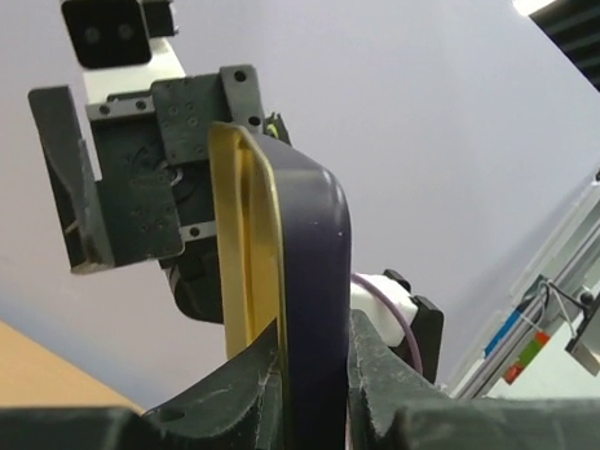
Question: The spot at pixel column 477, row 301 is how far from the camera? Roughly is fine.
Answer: In camera coordinates, the spot at pixel column 477, row 301 has a depth of 94 centimetres.

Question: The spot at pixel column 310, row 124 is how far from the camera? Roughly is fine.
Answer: In camera coordinates, the spot at pixel column 310, row 124 has a depth of 85 centimetres.

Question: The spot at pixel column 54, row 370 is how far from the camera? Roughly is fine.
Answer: In camera coordinates, the spot at pixel column 54, row 370 has a depth of 80 centimetres.

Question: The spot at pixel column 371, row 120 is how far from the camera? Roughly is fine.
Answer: In camera coordinates, the spot at pixel column 371, row 120 has a depth of 86 centimetres.

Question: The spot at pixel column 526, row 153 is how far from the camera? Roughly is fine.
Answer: In camera coordinates, the spot at pixel column 526, row 153 has a depth of 90 centimetres.

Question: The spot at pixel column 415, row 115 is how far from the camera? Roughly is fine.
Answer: In camera coordinates, the spot at pixel column 415, row 115 has a depth of 87 centimetres.

